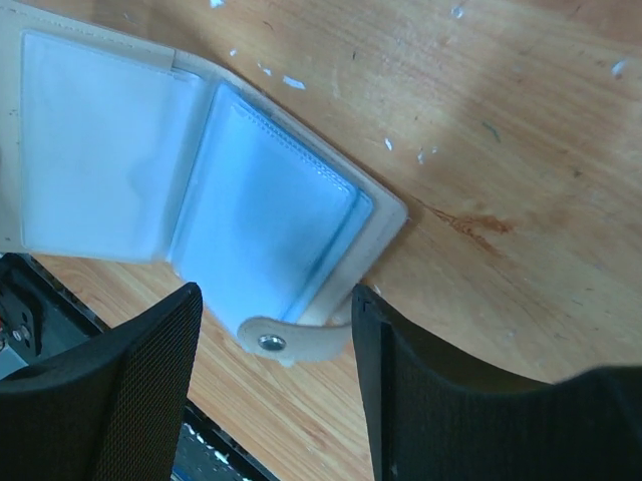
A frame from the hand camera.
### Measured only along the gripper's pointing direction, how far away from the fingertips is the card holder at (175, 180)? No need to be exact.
5 centimetres

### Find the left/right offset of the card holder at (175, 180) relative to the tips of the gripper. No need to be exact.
4 centimetres left

